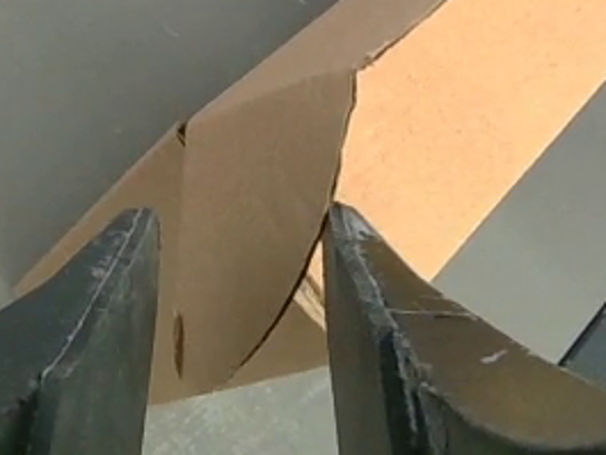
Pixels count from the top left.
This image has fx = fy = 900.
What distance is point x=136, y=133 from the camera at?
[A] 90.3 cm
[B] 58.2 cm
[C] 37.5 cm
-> [C]
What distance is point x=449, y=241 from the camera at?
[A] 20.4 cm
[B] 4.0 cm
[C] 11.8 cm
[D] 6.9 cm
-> [A]
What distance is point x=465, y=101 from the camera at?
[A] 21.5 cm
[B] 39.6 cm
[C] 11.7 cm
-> [A]
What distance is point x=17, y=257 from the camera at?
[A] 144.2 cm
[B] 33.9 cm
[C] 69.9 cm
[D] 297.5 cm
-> [B]
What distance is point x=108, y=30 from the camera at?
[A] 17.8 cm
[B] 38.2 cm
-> [B]
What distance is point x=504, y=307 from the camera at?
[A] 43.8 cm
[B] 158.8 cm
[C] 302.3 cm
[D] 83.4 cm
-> [A]
